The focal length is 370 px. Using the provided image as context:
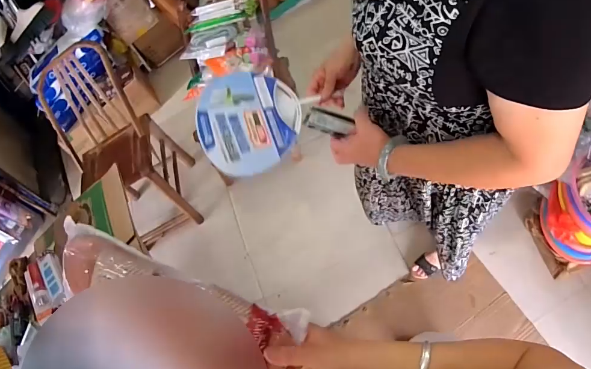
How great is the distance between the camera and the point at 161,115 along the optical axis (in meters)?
2.115

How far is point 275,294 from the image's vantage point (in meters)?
1.501

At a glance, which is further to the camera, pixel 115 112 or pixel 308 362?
pixel 115 112

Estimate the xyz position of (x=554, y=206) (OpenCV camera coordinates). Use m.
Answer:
(0.874, 0.084, 1.039)

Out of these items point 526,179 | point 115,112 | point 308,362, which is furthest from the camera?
point 115,112

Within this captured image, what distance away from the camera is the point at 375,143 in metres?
0.541

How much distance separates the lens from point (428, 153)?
482 millimetres

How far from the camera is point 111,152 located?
152.4 cm

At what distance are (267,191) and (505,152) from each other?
1.380m

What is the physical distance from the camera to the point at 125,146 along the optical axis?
4.893ft

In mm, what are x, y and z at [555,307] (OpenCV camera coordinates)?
(979, 503, 1117)

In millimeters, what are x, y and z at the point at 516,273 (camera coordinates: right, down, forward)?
(830, 355, 1205)

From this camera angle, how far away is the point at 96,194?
0.973 metres

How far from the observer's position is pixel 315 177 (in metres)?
1.627

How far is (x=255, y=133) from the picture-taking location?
2.229 feet

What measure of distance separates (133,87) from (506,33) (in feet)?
6.955

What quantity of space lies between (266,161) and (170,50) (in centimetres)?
202.0

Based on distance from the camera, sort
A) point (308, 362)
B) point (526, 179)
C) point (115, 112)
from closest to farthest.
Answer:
point (308, 362) < point (526, 179) < point (115, 112)

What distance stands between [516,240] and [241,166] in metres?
1.153

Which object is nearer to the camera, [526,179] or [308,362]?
[308,362]

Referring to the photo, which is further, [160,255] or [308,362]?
[160,255]

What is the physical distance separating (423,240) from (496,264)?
0.305 metres

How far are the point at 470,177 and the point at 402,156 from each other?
0.343 feet
